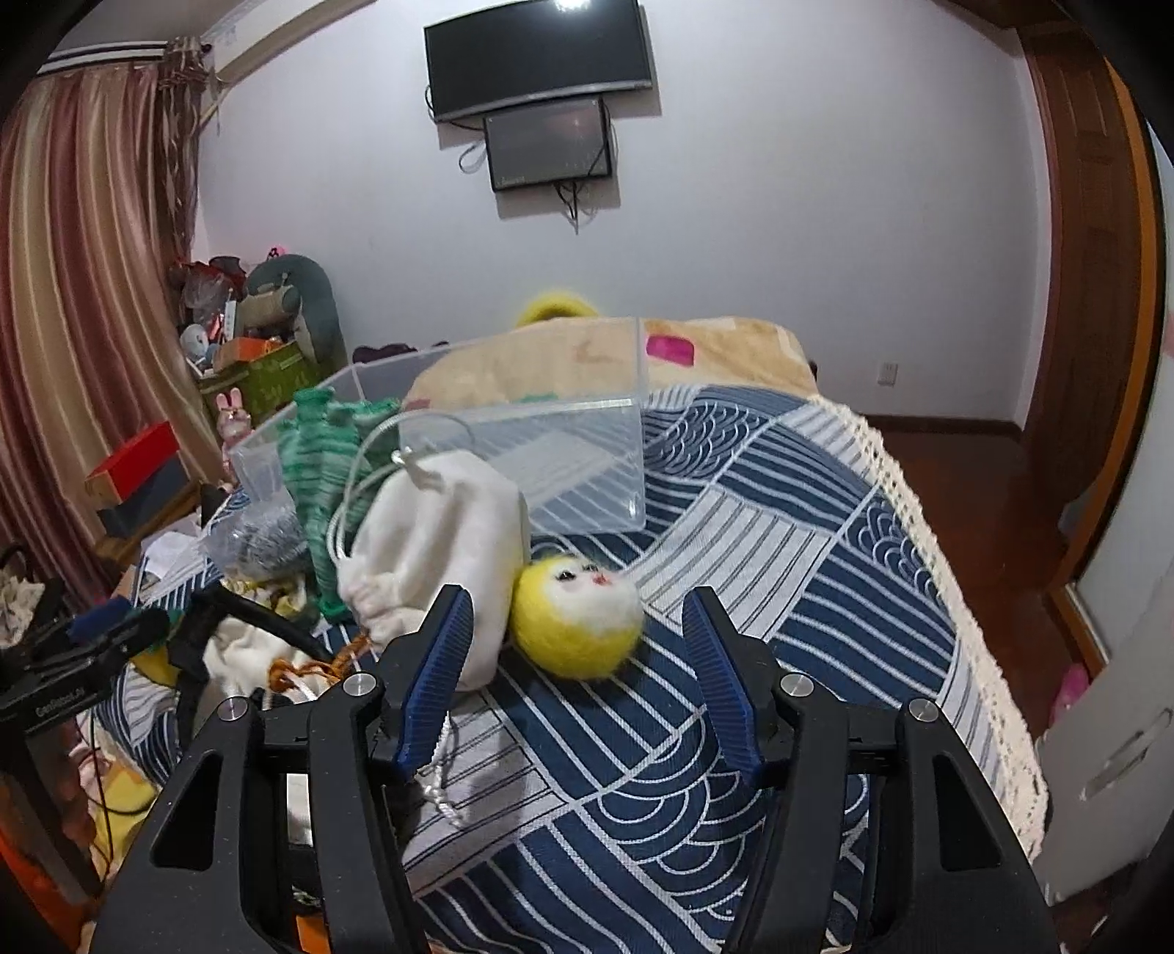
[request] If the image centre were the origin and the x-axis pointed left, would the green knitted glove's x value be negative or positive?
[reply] positive
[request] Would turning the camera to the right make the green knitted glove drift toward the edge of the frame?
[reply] yes
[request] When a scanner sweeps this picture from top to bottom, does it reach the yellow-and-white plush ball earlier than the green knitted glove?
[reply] no
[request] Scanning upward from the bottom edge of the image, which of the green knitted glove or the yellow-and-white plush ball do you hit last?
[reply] the green knitted glove
